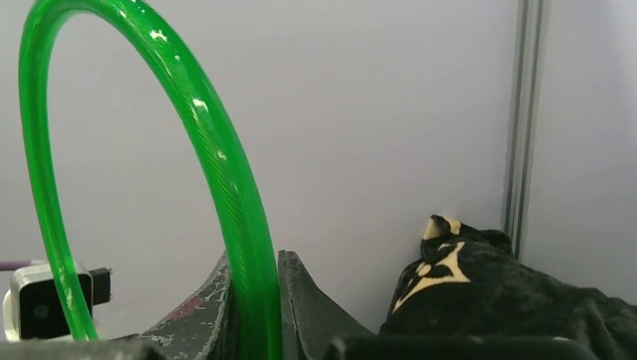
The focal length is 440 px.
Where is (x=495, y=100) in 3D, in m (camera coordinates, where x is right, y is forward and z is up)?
(0.294, 0.761, 0.133)

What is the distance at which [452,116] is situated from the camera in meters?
0.73

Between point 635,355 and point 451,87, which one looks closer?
point 635,355

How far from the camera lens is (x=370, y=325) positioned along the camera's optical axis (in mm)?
781

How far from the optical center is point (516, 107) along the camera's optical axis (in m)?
0.77

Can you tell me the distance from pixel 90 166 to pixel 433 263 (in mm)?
529

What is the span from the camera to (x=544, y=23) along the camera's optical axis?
0.73m

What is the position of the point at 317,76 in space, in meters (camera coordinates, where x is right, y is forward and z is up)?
(-0.003, 0.619, 0.144)

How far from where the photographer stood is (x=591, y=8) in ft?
2.20

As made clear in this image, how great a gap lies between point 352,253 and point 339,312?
64.1 centimetres

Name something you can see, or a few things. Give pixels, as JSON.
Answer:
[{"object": "cable", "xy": [250, 256]}]

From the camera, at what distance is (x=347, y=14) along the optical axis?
0.62m

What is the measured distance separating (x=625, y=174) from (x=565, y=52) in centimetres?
20.4

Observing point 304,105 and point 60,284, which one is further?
point 304,105

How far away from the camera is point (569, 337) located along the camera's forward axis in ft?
1.69

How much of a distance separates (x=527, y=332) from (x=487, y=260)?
14.9 centimetres

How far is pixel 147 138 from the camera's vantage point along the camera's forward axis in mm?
543
